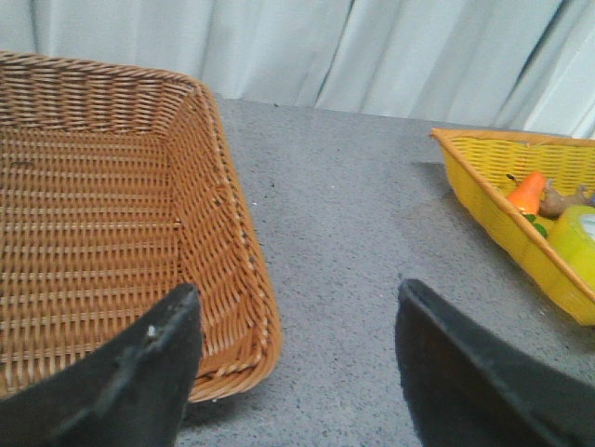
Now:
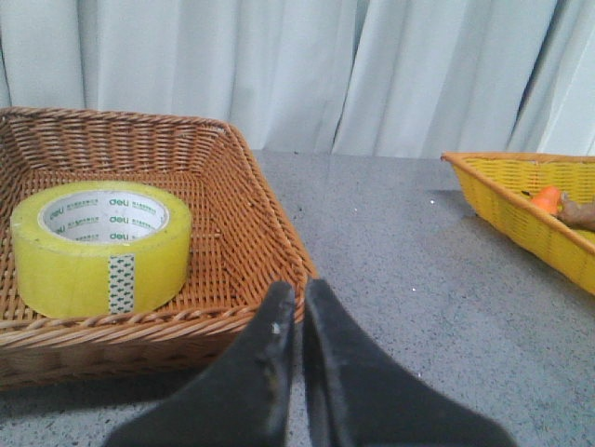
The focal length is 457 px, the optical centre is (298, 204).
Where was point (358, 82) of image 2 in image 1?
[352, 32]
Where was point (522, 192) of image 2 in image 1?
[507, 176]
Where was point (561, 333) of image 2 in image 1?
hidden
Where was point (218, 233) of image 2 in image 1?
[178, 223]
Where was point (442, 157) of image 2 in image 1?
[431, 135]
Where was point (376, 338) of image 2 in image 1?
[336, 360]
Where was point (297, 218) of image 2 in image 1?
[268, 197]
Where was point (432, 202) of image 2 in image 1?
[414, 179]
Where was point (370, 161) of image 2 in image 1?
[355, 120]
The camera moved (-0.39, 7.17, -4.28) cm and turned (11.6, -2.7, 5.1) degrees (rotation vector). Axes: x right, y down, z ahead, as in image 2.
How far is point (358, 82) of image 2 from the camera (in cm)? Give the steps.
Same point in image 1: (352, 32)
Lens distortion: small
Corrected for the turn = (352, 32) rotated by (-11.6, 2.7, -5.1) degrees = (360, 126)
Shift in y = 126 − 82 = 44 px
Pixels from centre = 126 − 204 = -78 px
Depth = (focal length × move down − pixels from centre × move ahead) / shift = (457 × 7.17 − (-78) × (-4.28)) / 44 = (3276.69 − 333.84) / 44 = 2942.85 / 44 = 66.9 cm
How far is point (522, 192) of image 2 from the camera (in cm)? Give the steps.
Same point in image 1: (507, 176)
Lens distortion: small
Corrected for the turn = (507, 176) rotated by (-11.6, 2.7, -5.1) degrees = (535, 249)
Shift in y = 249 − 192 = 57 px
Pixels from centre = 249 − 204 = 45 px
Depth = (focal length × move down − pixels from centre × move ahead) / shift = (457 × 7.17 − 45 × (-4.28)) / 57 = (3276.69 − (-192.6)) / 57 = 3469.29 / 57 = 60.9 cm
